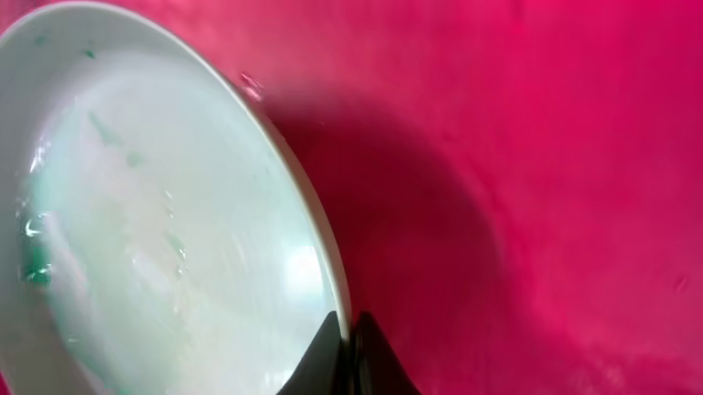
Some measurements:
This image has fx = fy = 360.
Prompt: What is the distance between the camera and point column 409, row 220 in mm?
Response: 130

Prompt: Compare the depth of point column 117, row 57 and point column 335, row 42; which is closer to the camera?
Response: point column 117, row 57

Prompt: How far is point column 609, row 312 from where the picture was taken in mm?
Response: 111

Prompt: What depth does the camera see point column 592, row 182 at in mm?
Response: 111

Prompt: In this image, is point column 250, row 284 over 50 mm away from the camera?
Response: Yes

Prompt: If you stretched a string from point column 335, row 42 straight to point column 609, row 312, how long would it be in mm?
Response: 131

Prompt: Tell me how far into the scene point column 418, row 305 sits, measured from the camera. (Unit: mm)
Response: 130

